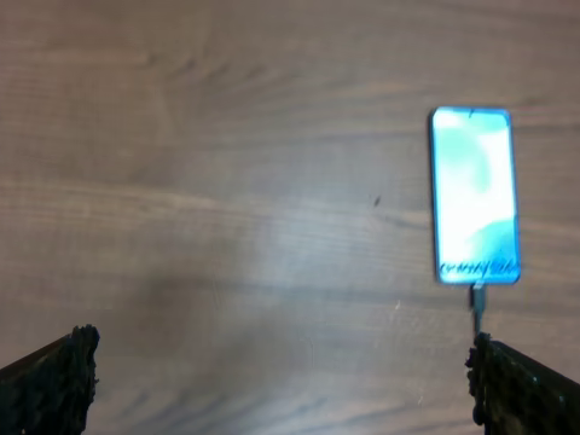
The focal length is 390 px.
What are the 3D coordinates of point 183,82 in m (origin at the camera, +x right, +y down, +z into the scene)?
(-0.094, -0.119, 0.346)

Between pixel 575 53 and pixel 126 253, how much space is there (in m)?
0.467

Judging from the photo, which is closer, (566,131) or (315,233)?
(315,233)

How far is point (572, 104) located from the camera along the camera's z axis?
0.380m

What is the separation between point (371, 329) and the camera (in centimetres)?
33.4

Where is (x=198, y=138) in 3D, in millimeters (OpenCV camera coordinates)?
(-79, -69, 341)

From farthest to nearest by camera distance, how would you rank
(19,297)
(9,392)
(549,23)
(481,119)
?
1. (549,23)
2. (481,119)
3. (19,297)
4. (9,392)

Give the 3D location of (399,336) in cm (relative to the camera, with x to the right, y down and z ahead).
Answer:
(9.3, 10.2, 33.5)

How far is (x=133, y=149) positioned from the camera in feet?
1.095

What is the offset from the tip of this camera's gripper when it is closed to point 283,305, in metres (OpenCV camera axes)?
(-0.005, 0.039, 0.234)

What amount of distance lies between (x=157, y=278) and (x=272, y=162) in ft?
0.450

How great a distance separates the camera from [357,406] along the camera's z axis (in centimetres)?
32.4

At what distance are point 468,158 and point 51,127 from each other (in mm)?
364

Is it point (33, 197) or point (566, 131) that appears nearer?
point (33, 197)

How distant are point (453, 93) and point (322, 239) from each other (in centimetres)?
18.9

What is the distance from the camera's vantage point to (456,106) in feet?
1.208

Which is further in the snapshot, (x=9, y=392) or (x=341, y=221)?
(x=341, y=221)

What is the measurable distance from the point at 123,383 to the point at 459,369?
0.279 m

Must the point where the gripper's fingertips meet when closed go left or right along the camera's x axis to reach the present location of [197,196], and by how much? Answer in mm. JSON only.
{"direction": "left", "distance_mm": 77}

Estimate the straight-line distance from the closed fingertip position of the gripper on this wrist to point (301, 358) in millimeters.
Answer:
245

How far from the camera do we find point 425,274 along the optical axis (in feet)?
1.129

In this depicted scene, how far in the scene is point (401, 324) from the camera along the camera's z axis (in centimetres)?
33.6

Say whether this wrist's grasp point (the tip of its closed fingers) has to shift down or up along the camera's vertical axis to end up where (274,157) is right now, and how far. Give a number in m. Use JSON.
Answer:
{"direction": "up", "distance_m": 0.086}

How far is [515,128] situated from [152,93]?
336mm

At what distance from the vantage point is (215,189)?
0.336 metres

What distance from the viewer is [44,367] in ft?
0.246

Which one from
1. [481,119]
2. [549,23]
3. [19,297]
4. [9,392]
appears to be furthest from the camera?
[549,23]
